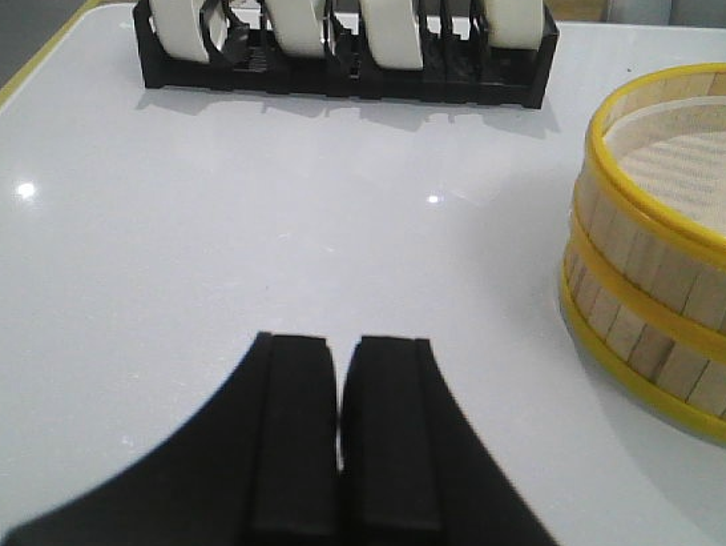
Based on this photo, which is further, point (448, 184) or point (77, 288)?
point (448, 184)

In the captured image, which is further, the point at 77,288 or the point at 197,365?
the point at 77,288

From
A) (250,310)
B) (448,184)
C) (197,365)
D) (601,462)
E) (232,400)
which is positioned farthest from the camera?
(448,184)

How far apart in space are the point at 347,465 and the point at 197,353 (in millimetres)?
330

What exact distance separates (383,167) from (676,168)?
0.236m

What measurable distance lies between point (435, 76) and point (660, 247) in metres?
0.367

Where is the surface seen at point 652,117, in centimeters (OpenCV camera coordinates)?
(18.1, -9.7, 41.2)

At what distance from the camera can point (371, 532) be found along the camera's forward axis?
7.5 centimetres

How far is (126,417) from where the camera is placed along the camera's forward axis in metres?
0.371

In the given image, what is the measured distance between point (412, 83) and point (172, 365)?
1.254ft

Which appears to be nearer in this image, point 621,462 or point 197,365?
point 621,462

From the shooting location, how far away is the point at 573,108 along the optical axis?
0.662 metres

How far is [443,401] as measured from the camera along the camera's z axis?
0.100m

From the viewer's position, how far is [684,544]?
0.338 meters

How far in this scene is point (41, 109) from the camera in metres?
0.610

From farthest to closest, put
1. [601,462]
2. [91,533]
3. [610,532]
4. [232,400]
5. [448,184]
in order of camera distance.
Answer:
[448,184] → [601,462] → [610,532] → [232,400] → [91,533]

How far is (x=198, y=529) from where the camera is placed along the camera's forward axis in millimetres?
67

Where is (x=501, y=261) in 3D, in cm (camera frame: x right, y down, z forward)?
(10.2, -0.9, 48.5)

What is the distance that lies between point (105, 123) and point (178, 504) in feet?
1.951

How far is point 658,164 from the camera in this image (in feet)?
1.390

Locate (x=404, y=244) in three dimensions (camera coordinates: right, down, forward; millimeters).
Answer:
(32, -22, 495)

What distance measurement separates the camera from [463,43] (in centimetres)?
71.1

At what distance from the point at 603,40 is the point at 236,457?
2.714 ft
